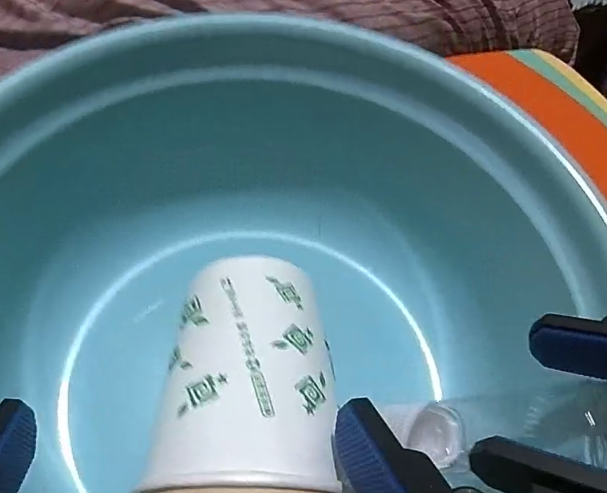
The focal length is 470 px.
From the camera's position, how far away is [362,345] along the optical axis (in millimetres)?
205

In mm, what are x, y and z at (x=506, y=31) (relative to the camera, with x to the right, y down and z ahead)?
(378, -369, 707)

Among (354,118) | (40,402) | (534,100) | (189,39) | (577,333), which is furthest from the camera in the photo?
(534,100)

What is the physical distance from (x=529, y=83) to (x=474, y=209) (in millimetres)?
284

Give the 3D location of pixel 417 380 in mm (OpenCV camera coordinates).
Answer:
(53, 57, 199)

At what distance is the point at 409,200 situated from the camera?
0.696 ft

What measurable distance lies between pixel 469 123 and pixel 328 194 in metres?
0.076

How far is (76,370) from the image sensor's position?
0.563ft

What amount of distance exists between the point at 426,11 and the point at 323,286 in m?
0.533

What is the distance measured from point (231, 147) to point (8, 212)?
3.99 inches

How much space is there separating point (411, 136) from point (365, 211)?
0.146 feet

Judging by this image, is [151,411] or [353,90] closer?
[151,411]

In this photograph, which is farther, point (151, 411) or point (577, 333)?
point (151, 411)

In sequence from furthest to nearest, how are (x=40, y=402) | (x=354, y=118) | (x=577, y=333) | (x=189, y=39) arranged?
(x=354, y=118) > (x=189, y=39) > (x=40, y=402) > (x=577, y=333)

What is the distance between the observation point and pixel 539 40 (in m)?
0.819

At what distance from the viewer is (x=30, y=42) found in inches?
14.85

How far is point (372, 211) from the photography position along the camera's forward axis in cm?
22.3

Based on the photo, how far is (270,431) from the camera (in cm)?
11.2

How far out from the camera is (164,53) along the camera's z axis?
0.177 meters

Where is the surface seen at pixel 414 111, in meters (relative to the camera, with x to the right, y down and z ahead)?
(0.050, -0.057, 0.192)

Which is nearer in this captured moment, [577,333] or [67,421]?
[577,333]

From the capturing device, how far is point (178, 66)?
182 millimetres

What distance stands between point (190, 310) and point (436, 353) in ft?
0.386
